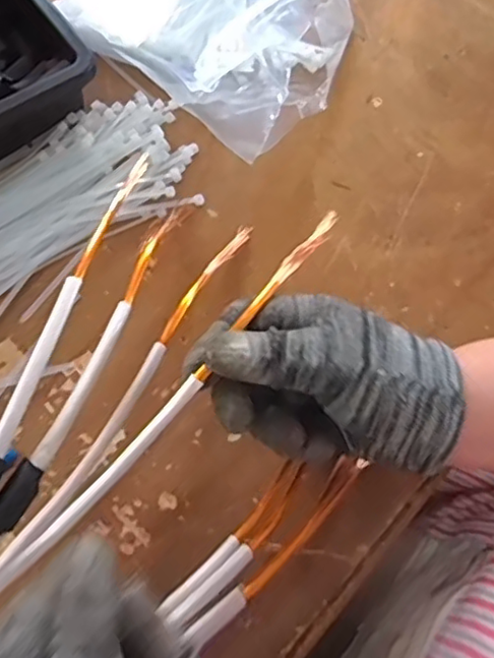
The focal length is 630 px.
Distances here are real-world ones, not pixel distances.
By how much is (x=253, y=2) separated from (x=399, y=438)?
0.361 m

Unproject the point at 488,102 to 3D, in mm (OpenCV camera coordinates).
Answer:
(186, -175, 465)

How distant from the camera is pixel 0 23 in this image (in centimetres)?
43.2

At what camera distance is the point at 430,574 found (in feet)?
1.375

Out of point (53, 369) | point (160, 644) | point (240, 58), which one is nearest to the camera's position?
point (160, 644)

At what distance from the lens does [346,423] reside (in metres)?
0.297

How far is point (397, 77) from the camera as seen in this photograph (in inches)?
18.18

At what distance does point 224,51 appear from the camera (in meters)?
0.448

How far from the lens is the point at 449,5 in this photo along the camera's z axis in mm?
493

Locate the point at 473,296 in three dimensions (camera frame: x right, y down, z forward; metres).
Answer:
(0.147, -0.024, 0.419)

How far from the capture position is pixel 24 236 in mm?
395

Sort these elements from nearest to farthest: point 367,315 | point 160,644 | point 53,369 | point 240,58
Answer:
point 160,644 → point 367,315 → point 53,369 → point 240,58

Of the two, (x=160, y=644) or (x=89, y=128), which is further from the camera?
(x=89, y=128)

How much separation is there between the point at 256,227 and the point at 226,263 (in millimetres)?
34

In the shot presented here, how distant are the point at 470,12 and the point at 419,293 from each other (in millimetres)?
262

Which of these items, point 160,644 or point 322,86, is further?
point 322,86

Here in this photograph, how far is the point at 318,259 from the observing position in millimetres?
419

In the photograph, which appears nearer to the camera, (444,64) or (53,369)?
(53,369)

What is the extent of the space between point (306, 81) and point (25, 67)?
210 mm

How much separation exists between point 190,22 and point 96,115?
108mm

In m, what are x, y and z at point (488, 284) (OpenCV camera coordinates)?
(0.159, -0.032, 0.422)

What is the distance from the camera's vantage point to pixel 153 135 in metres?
0.421

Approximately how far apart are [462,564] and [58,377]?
265 mm
